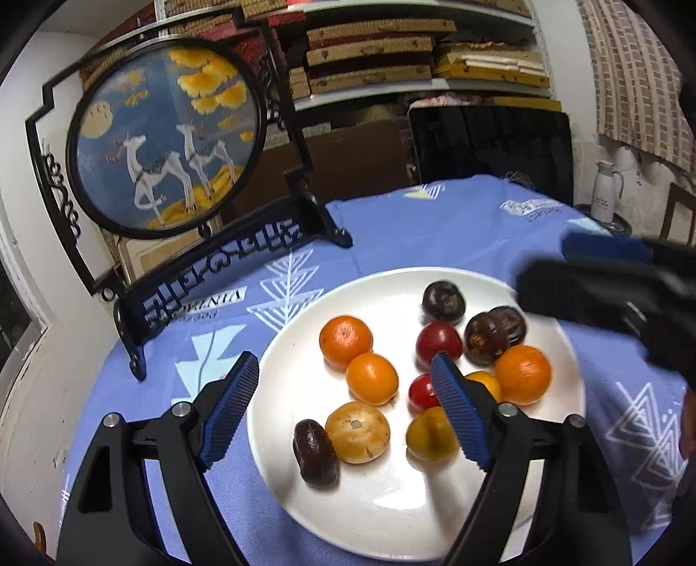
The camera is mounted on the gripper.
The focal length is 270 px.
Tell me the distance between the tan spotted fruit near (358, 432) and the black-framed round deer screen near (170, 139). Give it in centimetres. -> roughly 39.3 centimetres
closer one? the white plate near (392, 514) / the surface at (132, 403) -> The white plate near (392, 514) is closest.
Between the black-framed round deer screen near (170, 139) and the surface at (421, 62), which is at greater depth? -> The surface at (421, 62), by depth.
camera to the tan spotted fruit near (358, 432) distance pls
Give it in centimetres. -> Somewhere near 14.4 centimetres.
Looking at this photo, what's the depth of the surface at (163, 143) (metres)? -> Maybe 0.260 metres.
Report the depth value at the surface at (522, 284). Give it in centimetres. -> Somewhere near 6.5 centimetres.
